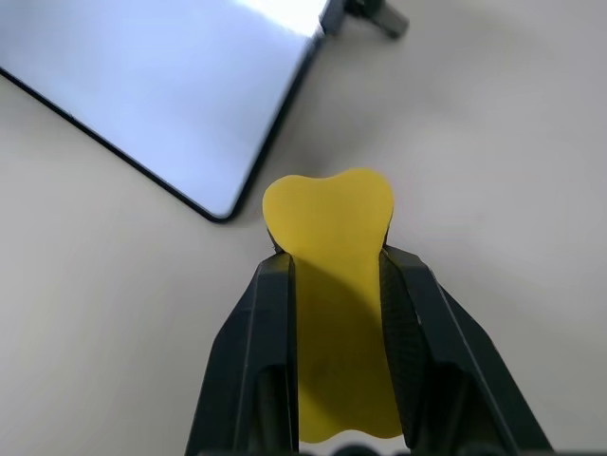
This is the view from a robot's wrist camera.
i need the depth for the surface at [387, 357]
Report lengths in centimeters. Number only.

9

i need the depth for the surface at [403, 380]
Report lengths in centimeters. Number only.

7

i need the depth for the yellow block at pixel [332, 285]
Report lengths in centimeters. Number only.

9

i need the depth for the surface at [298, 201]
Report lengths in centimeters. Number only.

10

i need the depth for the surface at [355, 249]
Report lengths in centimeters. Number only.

9

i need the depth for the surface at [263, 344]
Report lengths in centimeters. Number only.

6

